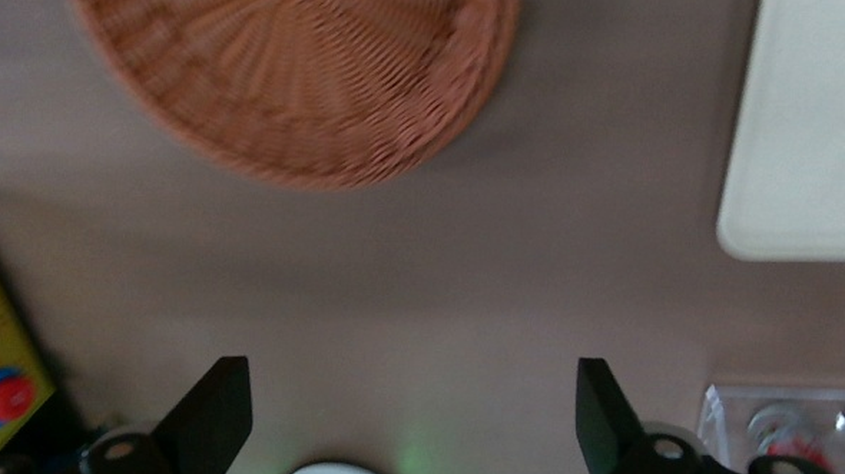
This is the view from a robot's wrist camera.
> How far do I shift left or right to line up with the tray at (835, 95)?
Right by 0.28 m.
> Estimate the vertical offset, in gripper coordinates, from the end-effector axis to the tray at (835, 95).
Up by 0.08 m.
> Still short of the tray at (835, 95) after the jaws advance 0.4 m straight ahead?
No.
